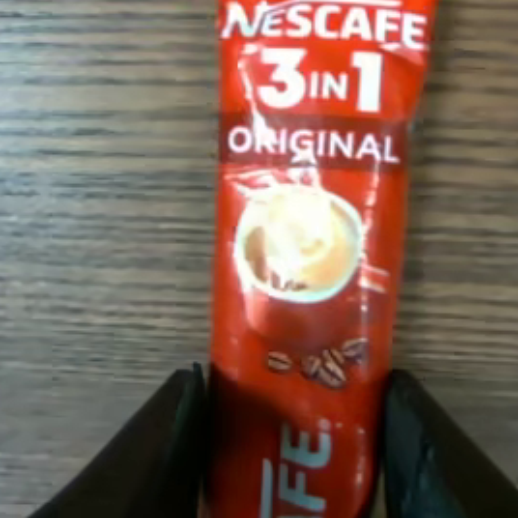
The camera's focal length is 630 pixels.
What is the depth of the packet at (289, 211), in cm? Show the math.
True span: about 2.6 cm
Edge pixels: (217, 207), (404, 219)
Span in the image = sqrt((404 - 217)^2 + (219 - 207)^2) = 187 px
Depth = focal length * true span / span in the image = 630 * 2.6 / 187 = 8.8 cm
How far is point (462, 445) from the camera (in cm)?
6.9
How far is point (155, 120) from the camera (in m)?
0.102
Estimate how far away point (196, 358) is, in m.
0.100
